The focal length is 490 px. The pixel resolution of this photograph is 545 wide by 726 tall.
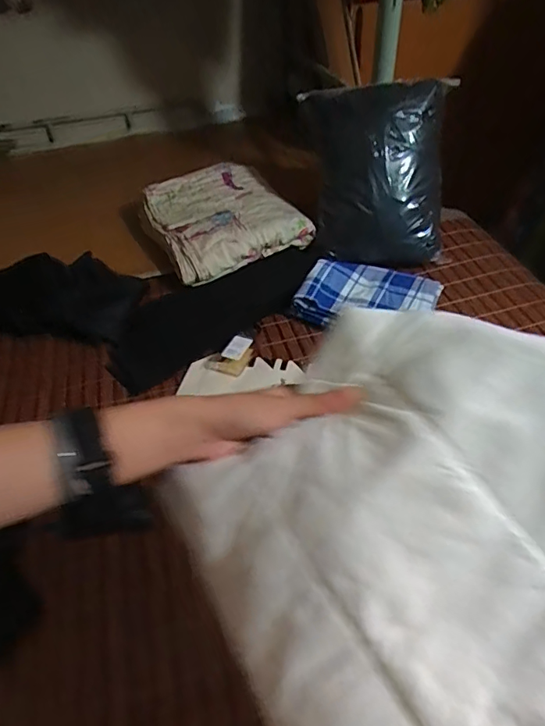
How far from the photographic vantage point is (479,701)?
0.282 m

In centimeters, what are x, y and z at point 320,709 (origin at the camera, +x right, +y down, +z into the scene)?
(3.0, 21.6, 30.5)

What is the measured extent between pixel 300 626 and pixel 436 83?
40.68 inches

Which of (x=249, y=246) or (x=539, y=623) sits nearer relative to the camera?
(x=539, y=623)

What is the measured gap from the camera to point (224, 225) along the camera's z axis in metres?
1.107

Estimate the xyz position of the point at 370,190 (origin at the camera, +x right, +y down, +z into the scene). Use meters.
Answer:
(0.206, -0.361, 1.028)

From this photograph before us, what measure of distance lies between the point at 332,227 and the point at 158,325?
1.526ft

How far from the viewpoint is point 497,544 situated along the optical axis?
308 mm

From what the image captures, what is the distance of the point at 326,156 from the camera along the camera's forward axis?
3.346ft

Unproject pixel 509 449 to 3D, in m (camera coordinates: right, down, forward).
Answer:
(0.154, 0.056, 0.319)

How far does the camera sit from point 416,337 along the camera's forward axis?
37.9cm

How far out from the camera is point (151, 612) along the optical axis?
0.675 m

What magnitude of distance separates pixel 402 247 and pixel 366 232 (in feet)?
0.285

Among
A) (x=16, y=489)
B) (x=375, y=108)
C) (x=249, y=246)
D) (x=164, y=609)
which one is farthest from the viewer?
(x=249, y=246)

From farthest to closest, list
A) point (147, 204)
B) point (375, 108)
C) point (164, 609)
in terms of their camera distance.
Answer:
point (147, 204), point (375, 108), point (164, 609)

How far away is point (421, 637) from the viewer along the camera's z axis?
0.987ft

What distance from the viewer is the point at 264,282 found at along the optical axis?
1.156 m

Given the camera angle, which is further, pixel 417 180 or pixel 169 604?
pixel 417 180

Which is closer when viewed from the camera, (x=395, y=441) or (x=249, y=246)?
(x=395, y=441)

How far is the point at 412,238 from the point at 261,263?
0.338m

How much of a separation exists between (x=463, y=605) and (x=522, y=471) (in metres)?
0.092

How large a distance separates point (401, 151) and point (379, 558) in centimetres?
91.7

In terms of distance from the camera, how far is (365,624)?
12.13 inches
